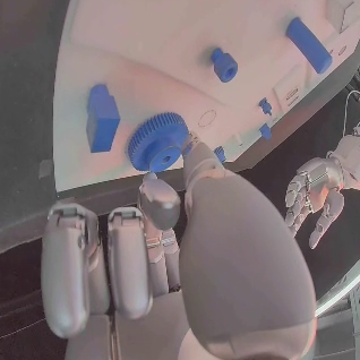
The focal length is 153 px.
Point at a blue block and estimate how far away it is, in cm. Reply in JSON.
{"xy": [103, 117], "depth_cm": 6.2}
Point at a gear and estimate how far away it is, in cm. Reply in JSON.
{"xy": [159, 143], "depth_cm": 13.6}
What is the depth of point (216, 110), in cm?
17.2
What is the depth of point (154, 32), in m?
0.066
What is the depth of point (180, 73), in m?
0.103
